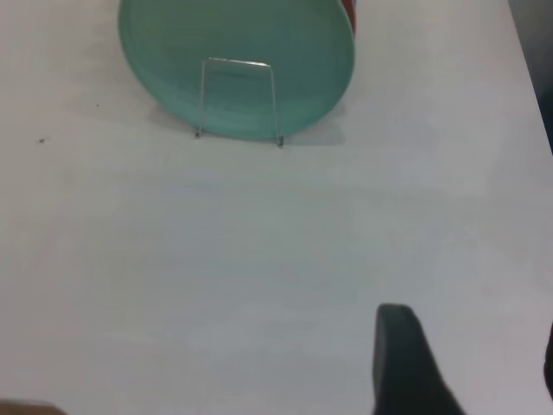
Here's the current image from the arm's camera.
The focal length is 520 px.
**Question:** Check: point 390,356 nearer than 140 millimetres to camera? Return JSON.
**Answer:** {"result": true}

**Question:** How far is point 390,356 from point 482,246 in mm? Roughly is fine. Return JSON.
**Answer:** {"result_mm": 427}

**Question:** Would you say point 285,121 lies more than 260 millimetres from where the camera is? Return JSON.
**Answer:** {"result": true}

